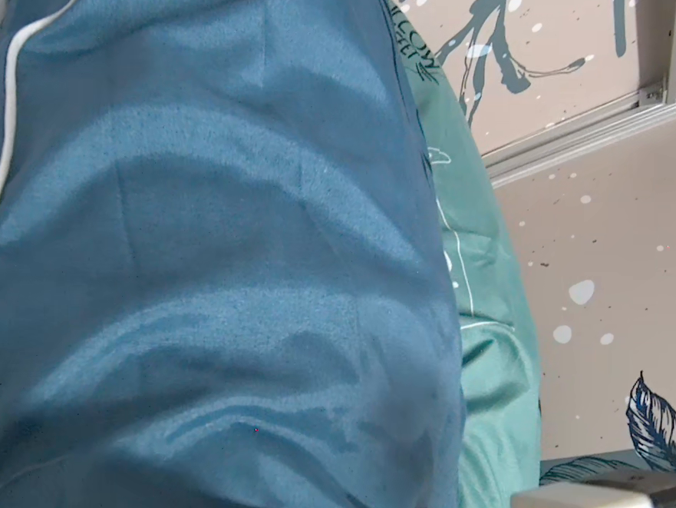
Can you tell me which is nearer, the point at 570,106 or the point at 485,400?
the point at 485,400

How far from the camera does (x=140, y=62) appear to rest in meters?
0.16

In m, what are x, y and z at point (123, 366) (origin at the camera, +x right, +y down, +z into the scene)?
(-0.049, 0.024, 0.109)

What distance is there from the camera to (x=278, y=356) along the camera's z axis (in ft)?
0.43

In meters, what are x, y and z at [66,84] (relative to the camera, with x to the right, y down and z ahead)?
(-0.084, -0.048, 0.153)

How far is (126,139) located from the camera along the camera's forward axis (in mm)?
140

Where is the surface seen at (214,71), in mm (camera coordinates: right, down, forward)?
(-41, -55, 171)

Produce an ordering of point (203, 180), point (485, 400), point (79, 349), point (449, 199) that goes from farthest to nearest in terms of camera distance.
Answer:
point (449, 199), point (485, 400), point (203, 180), point (79, 349)

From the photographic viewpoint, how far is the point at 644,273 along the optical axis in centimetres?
75.1

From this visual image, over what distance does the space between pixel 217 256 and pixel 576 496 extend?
0.363 ft

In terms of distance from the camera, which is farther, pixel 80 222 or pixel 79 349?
pixel 80 222

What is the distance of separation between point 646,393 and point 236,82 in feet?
2.29

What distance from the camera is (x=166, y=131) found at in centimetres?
14.6

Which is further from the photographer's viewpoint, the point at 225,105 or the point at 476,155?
the point at 476,155

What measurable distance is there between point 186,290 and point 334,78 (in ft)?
0.37

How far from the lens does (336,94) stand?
0.20 m

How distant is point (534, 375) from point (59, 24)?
16.14 inches

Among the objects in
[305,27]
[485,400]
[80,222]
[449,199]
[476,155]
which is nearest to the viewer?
[80,222]

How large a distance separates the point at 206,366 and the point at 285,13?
12.5 centimetres

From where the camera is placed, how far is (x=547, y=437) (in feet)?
2.36

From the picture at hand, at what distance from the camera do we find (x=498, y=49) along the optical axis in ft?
2.40

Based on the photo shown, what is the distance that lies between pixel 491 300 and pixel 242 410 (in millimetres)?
366

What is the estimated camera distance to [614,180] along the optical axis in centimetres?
81.9
